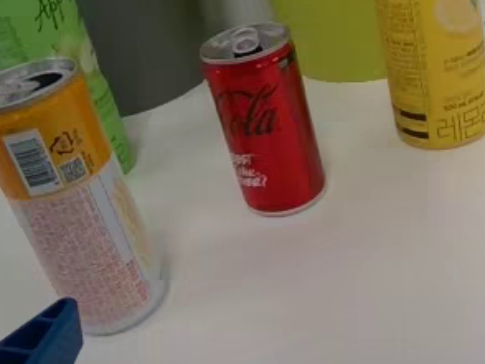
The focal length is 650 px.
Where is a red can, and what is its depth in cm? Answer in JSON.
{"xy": [256, 86], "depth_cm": 34.8}
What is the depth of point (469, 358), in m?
0.273
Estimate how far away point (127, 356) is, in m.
0.314
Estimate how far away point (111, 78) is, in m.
0.552
